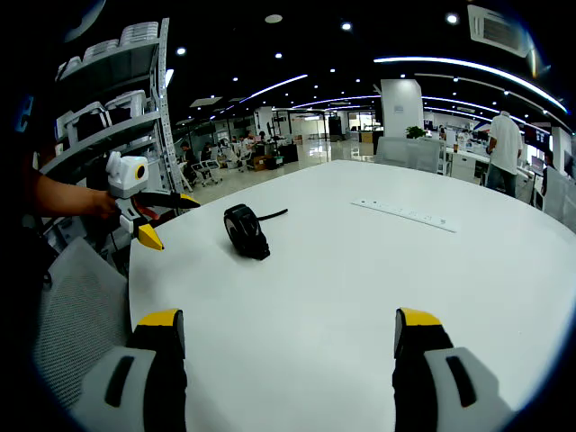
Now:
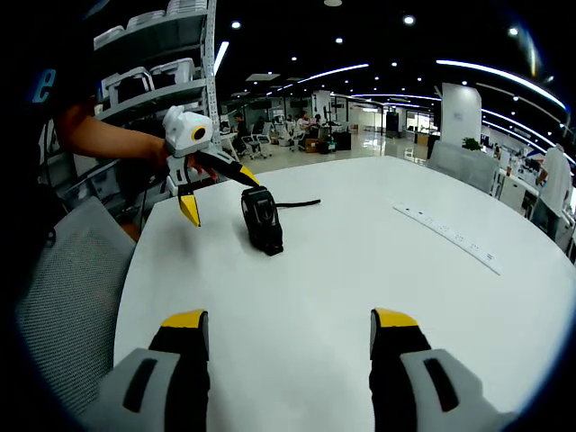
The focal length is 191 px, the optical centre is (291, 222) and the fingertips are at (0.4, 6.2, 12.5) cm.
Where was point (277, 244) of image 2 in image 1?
[265, 249]
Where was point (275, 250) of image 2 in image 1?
[264, 254]
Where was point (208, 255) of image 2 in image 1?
[202, 271]
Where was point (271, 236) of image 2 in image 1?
[258, 243]
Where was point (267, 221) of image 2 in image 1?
[253, 232]
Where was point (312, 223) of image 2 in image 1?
[286, 229]
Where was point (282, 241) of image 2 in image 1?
[268, 246]
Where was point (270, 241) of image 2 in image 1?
[258, 248]
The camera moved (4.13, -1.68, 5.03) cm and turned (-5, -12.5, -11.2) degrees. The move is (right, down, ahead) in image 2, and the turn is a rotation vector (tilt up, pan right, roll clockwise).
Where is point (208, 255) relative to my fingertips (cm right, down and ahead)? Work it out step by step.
Match in image 1: (202, 271)
Lens distortion: small
Without the rotation = (202, 271) rotated by (5, 12.5, 11.2) degrees = (244, 238)
Parallax in x = 244 - 208 = 36 px
Pixels from centre = 244 - 291 = -47 px
Depth = (focal length · move right - pixels from centre · move ahead) / parallax = (191 · 4.13 - (-47) · 5.03) / 36 = (788.83 - (-236.41)) / 36 = 1025.24 / 36 = 28.5 cm
Right of the camera ≈ -13.5 cm
Down from the camera ≈ 5.2 cm
Offset = (right, down, depth) - fingertips = (-13.5, 5.2, 28.5) - (0.4, 6.2, 12.5) = (-13.9, -1.0, 16.0) cm
Between the fingers? no
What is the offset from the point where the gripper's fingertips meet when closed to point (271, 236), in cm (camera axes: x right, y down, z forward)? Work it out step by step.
Match in image 1: (258, 243)
Lens distortion: small
Without the rotation = (258, 243) rotated by (5, 12.5, 11.2) degrees = (298, 223)
Parallax in x = 298 - 271 = 27 px
Pixels from centre = 298 - 291 = 7 px
Depth = (focal length · move right - pixels from centre · move ahead) / parallax = (191 · 4.13 - 7 · 5.03) / 27 = (788.83 - 35.21) / 27 = 753.62 / 27 = 27.9 cm
Right of the camera = (x - centre x) · depth / focal length = (271 - 291) · 27.9 / 191 = -2.9 cm
Down from the camera = (y - centre y) · depth / focal length = (236 - 222) · 27.9 / 191 = 2.0 cm
Offset = (right, down, depth) - fingertips = (-2.9, 2.0, 27.9) - (0.4, 6.2, 12.5) = (-3.3, -4.2, 15.4) cm
Between the fingers? no
